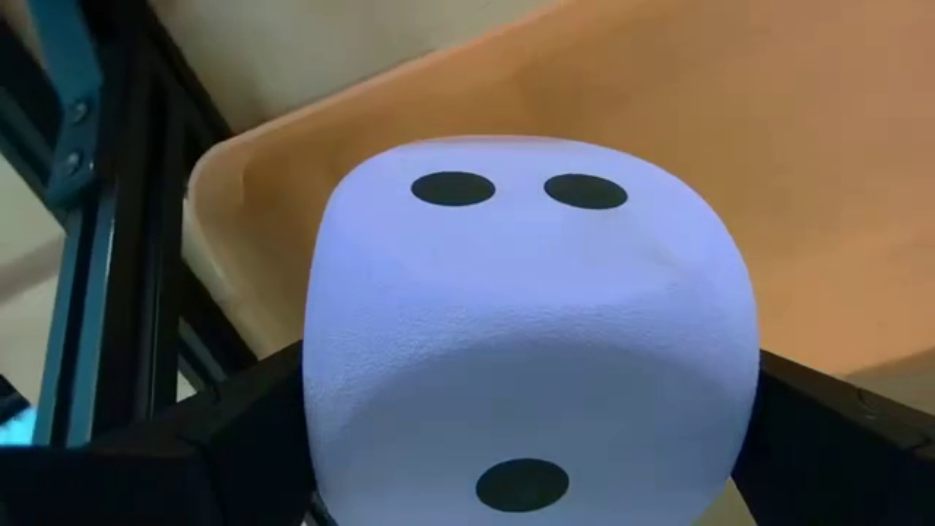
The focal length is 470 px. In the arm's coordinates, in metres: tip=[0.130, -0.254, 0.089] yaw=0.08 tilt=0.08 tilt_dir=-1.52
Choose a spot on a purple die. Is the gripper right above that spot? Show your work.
Purple die: at (533, 336)
Going straight down, the gripper lands at: (514, 349)
Offset right in the image ≈ 0.000 m
Offset up in the image ≈ 0.025 m
Image right, in the arm's axes = (cos(yaw), sin(yaw)) = (cos(0.08), sin(0.08)) = (0.997, 0.080)
Image up, in the arm's axes = (-sin(yaw), cos(yaw)) = (-0.080, 0.997)
Move = offset right * image right + offset up * image up = 0.000 * (0.997, 0.080) + 0.025 * (-0.080, 0.997) = (-0.002, 0.025) m
Target = tip + move = (0.130, -0.254) + (-0.002, 0.025) = (0.128, -0.229) m
Distance to move = sqrt((-0.002)^2 + 0.025^2) = 0.025 m
Lined up (within 0.02 m)? 0.025 >= 0.02, so no
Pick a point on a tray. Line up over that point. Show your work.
Tray: at (818, 174)
Going straight down, the gripper lands at: (514, 349)
Offset right in the image ≈ 0.116 m
Offset up in the image ≈ 0.022 m
Image right, in the arm's axes = (cos(yaw), sin(yaw)) = (cos(0.08), sin(0.08)) = (0.997, 0.080)
Image up, in the arm's axes = (-sin(yaw), cos(yaw)) = (-0.080, 0.997)
Move = offset right * image right + offset up * image up = 0.116 * (0.997, 0.080) + 0.022 * (-0.080, 0.997) = (0.114, 0.031) m
Target = tip + move = (0.130, -0.254) + (0.114, 0.031) = (0.244, -0.223) m
Distance to move = sqrt(0.114^2 + 0.031^2) = 0.118 m
Already lined up (within 0.02 m)? 0.118 >= 0.02, so no
